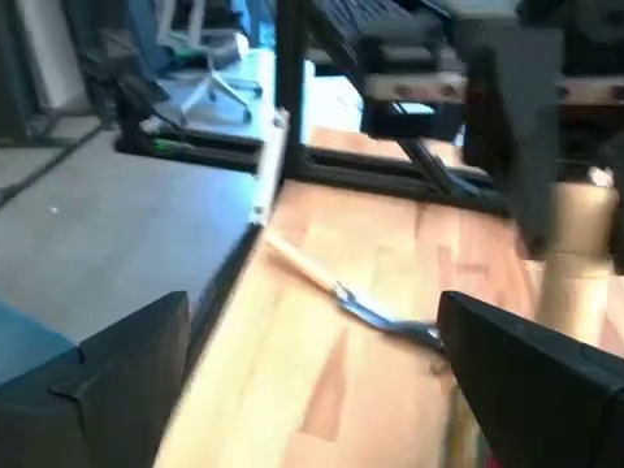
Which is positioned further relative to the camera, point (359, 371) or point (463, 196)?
point (463, 196)

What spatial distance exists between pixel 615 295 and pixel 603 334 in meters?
0.070

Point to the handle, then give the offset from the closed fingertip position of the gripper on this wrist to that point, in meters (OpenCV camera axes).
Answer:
[579, 254], offset (0.081, -0.012, 0.028)

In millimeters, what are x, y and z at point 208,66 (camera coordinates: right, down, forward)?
(-757, -1217, 3018)

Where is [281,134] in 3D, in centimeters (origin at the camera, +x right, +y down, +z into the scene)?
(-4.1, -13.1, 55.4)

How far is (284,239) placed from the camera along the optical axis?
518mm

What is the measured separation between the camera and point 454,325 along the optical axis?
0.329 ft

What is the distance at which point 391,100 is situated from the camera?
0.666 feet

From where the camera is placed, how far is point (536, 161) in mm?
141

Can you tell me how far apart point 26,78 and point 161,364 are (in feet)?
9.255

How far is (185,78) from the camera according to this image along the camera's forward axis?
3.057 metres

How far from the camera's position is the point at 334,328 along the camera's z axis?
421 mm

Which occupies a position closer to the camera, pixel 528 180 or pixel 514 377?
pixel 514 377

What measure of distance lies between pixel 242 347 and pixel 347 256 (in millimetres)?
173

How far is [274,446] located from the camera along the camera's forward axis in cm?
32.8

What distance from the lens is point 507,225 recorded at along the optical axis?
57.2 centimetres

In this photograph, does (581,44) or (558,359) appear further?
(581,44)

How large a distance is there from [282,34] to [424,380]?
1.334ft
